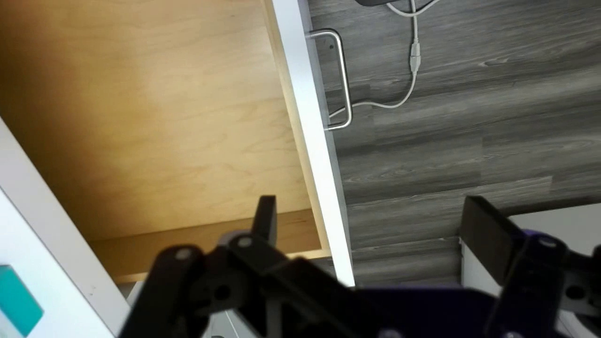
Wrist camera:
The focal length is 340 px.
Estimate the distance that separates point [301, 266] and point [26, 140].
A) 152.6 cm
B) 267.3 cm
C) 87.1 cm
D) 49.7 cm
D

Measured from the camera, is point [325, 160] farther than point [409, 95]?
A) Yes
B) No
B

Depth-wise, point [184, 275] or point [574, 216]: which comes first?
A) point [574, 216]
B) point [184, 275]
B

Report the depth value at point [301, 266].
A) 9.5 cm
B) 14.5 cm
A

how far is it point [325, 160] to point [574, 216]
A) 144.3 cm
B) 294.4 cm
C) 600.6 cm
A

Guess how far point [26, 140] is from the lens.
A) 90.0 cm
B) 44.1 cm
B

